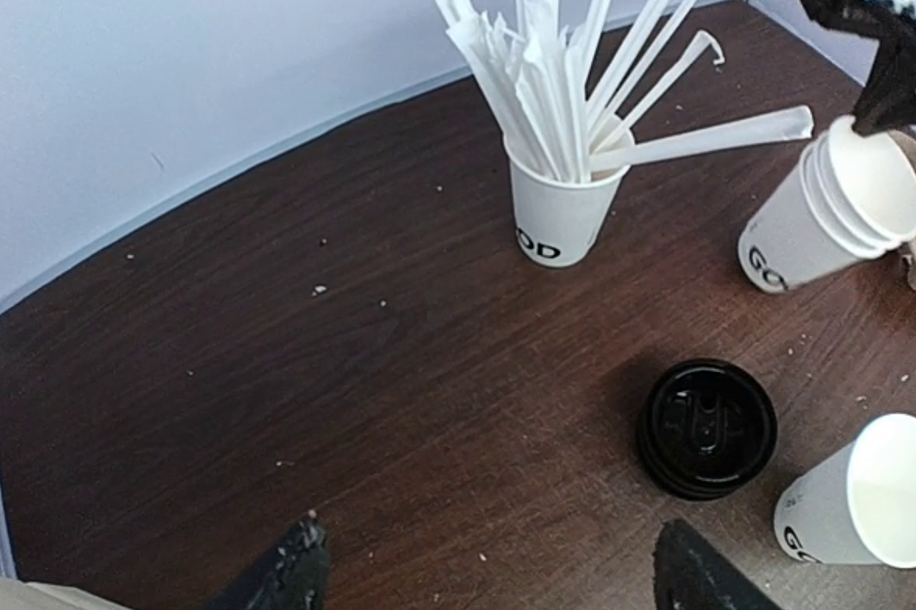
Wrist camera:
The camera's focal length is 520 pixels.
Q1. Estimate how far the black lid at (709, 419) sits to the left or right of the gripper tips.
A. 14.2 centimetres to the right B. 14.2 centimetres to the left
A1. A. 14.2 centimetres to the right

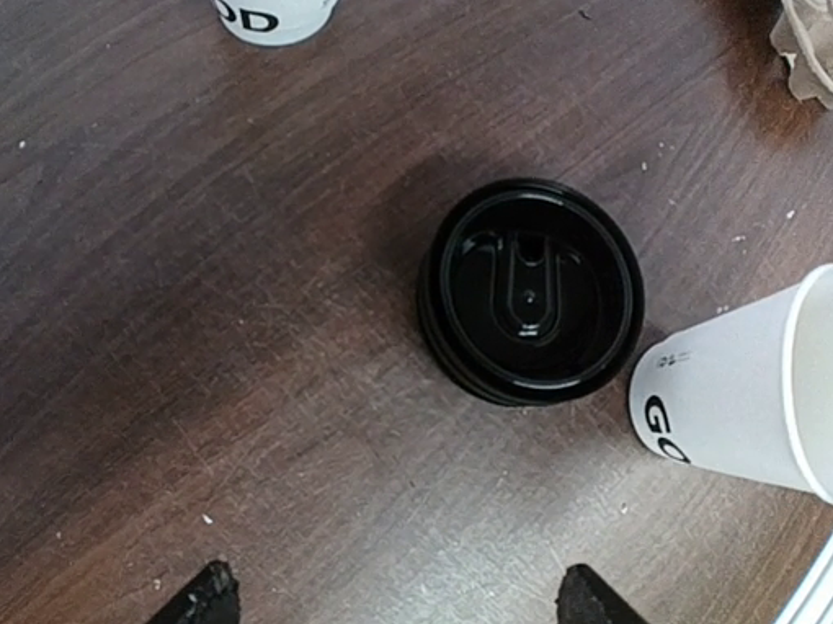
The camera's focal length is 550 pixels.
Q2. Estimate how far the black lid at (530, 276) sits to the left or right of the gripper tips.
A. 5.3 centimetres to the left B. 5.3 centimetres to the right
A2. B. 5.3 centimetres to the right

